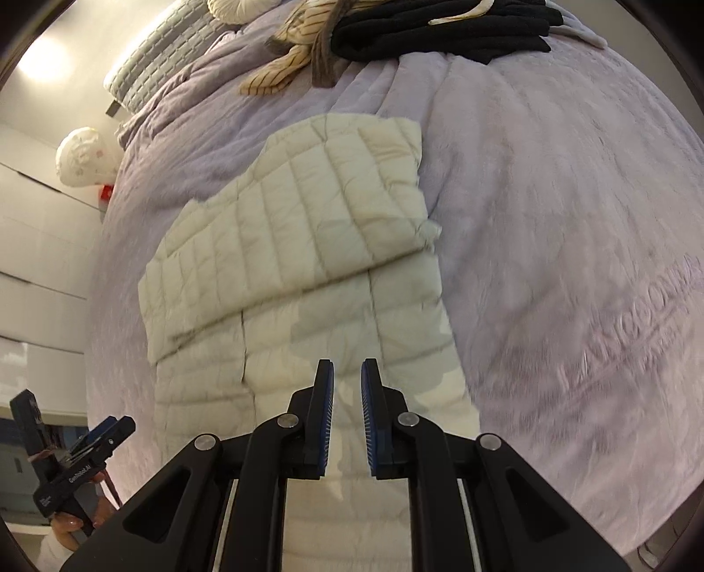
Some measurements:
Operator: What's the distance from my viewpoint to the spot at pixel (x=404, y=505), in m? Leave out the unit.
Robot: 0.156
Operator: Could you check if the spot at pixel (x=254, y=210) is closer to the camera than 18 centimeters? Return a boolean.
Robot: False
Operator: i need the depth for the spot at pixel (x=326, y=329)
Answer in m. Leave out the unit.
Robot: 0.230
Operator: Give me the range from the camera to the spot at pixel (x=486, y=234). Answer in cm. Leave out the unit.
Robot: 20.8
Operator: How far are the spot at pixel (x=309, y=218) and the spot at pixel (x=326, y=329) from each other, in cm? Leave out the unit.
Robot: 11.4
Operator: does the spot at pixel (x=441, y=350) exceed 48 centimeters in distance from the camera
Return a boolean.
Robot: False
